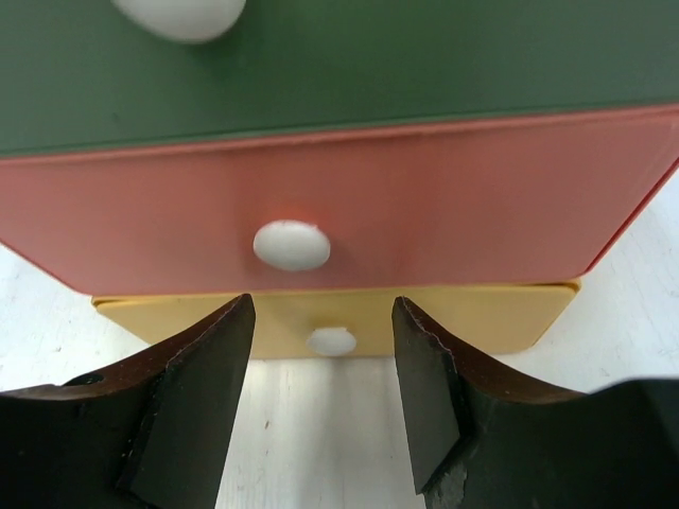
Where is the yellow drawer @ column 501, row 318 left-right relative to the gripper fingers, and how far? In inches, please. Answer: right: 2.7 inches
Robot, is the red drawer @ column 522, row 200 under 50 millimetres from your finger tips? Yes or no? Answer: no
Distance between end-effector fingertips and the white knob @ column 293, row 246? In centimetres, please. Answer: 4.3 centimetres
